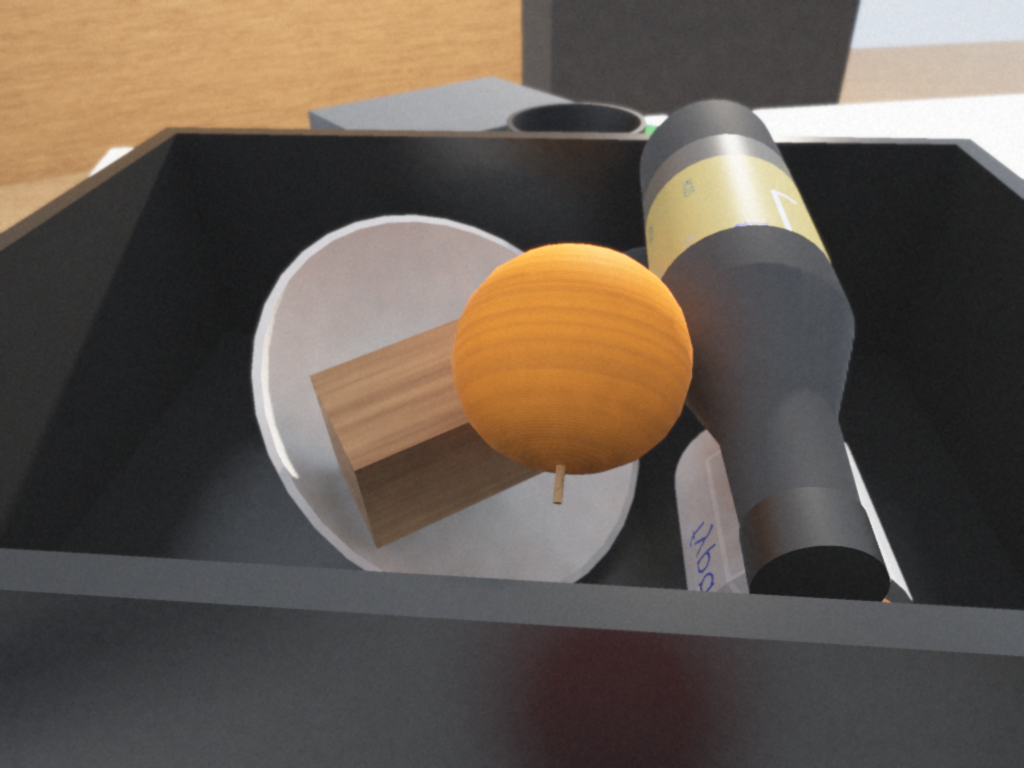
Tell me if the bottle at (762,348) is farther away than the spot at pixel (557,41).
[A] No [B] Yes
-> [A]
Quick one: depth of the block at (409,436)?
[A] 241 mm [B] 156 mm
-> [A]
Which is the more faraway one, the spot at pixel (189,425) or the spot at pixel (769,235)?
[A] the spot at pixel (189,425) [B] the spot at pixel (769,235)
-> [A]
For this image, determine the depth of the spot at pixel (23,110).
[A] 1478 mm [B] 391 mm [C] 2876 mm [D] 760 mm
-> [C]
